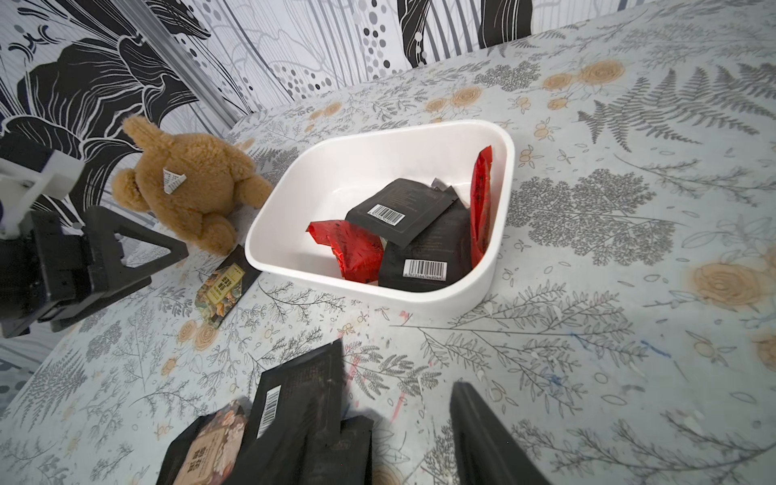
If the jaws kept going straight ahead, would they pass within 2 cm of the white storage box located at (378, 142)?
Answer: No
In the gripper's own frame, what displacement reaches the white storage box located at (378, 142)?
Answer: Left by 0.9 cm, then up by 4.7 cm, then forward by 24.5 cm
